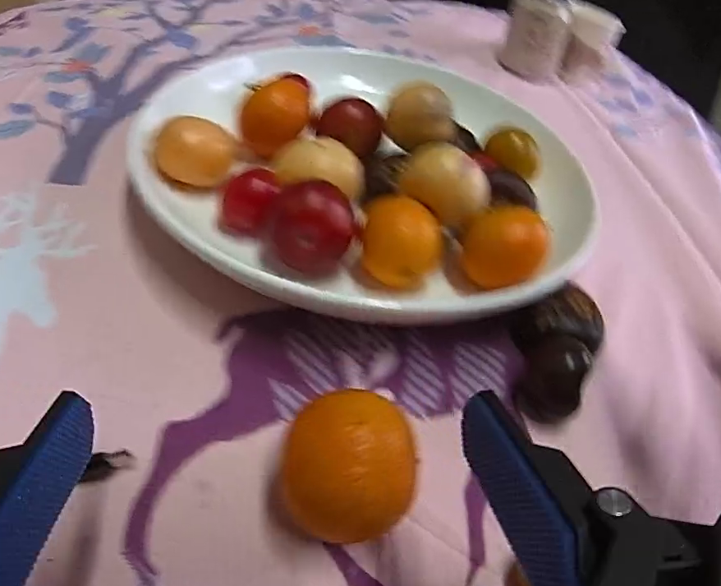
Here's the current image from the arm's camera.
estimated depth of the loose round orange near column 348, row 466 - 13.0 cm.
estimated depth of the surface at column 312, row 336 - 20.8 cm.
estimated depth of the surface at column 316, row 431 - 13.7 cm.
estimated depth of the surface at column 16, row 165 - 24.7 cm.
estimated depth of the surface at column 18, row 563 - 6.3 cm.
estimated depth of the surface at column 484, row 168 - 24.3 cm.
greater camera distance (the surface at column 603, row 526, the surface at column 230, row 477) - The surface at column 230, row 477.
